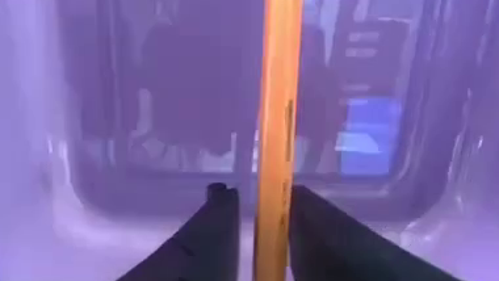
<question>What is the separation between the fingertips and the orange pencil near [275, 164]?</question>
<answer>Approximately 0.027 m</answer>
